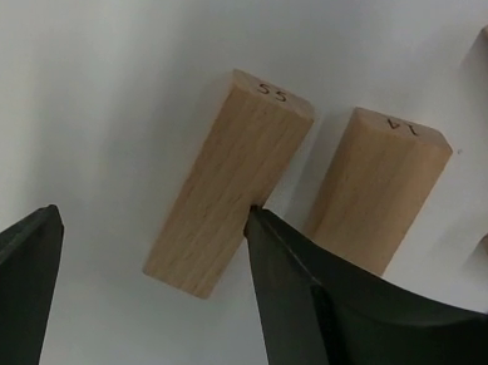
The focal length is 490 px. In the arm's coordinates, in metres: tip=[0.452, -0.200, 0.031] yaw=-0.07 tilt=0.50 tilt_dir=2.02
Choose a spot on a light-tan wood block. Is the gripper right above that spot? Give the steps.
Light-tan wood block: pixel (260, 128)
Going straight down, the gripper lands at: (169, 189)
Gap right in the image ~ 0.030 m
Gap up in the image ~ 0.030 m
Image right, in the arm's axes = (cos(yaw), sin(yaw)) = (cos(-0.07), sin(-0.07)) = (0.998, -0.070)
Image up, in the arm's axes = (-sin(yaw), cos(yaw)) = (0.070, 0.998)
Move = gap right * image right + gap up * image up = 0.030 * (0.998, -0.070) + 0.030 * (0.070, 0.998) = (0.032, 0.028) m
Goal = tip + move = (0.452, -0.200) + (0.032, 0.028) = (0.484, -0.172) m
Length of the move = sqrt(0.032**2 + 0.028**2) = 0.043 m
Lined up (within 0.02 m)? 0.043 >= 0.02, so no
